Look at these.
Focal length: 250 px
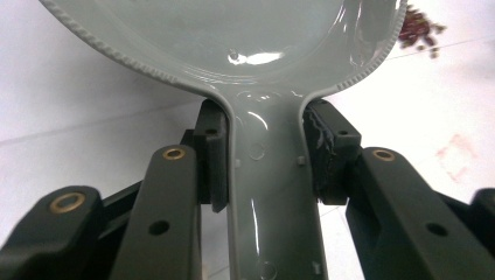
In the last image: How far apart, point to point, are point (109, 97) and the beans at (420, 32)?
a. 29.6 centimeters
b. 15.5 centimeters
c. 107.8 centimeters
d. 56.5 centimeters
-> a
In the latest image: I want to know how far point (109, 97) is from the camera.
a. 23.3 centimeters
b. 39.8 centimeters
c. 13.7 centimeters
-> c
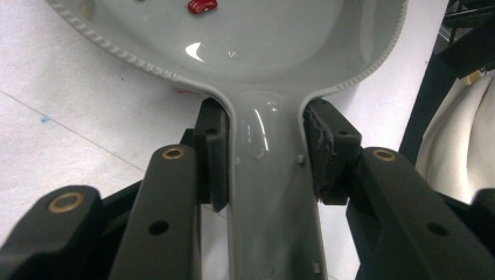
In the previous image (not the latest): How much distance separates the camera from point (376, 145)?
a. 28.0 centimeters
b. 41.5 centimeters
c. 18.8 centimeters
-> c
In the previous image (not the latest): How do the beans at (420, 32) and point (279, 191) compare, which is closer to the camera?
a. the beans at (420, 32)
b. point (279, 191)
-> b
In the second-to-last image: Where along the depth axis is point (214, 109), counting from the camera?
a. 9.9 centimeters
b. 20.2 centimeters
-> a
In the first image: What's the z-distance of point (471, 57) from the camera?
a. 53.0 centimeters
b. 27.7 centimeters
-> b
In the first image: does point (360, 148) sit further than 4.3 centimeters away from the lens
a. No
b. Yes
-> b
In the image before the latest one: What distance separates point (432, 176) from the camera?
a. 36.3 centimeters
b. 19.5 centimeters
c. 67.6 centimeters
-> b
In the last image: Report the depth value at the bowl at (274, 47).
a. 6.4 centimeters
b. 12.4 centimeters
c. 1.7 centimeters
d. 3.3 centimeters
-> b
